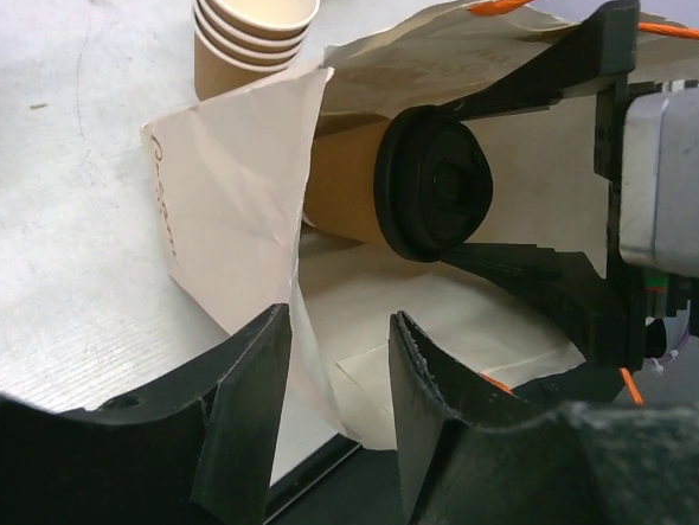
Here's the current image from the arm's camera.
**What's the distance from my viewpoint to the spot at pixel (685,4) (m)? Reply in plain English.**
I'd say 0.630 m.

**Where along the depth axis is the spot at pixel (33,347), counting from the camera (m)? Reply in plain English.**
Around 0.309 m.

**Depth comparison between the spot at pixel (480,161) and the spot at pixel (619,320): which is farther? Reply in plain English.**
The spot at pixel (480,161) lies farther out.

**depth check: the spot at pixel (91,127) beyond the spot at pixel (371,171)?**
Yep.

